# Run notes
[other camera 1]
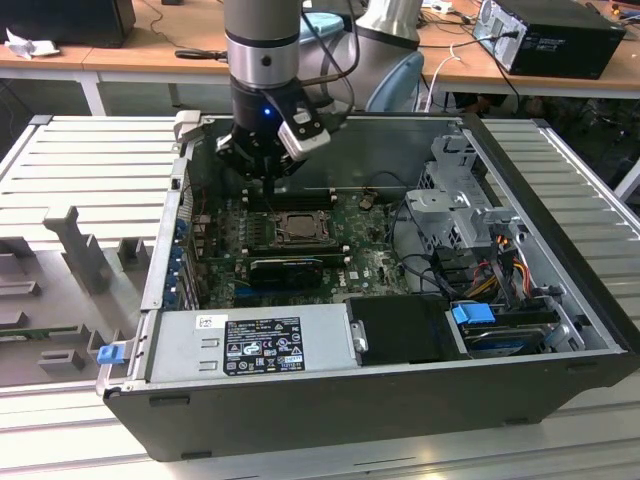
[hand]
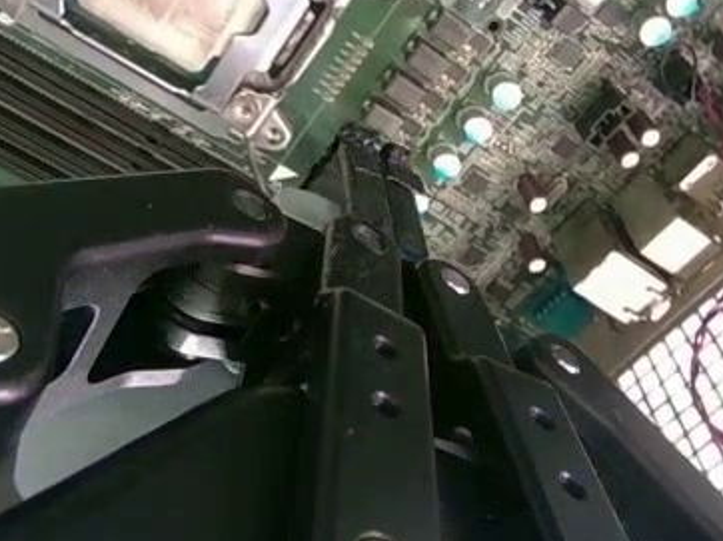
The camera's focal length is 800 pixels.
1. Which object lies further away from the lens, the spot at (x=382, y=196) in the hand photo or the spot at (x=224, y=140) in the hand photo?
spot at (x=224, y=140) in the hand photo
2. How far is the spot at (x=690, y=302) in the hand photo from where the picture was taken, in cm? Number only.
22.6
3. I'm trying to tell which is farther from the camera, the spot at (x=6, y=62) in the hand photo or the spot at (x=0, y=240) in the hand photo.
spot at (x=6, y=62) in the hand photo
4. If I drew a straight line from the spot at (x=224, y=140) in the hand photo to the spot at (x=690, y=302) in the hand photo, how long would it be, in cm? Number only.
13.9
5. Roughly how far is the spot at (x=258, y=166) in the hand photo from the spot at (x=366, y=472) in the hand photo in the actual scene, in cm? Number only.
17.2
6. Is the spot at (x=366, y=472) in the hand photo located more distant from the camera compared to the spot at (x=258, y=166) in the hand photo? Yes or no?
No
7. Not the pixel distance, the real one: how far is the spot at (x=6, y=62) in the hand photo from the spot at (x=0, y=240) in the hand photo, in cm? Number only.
15.5
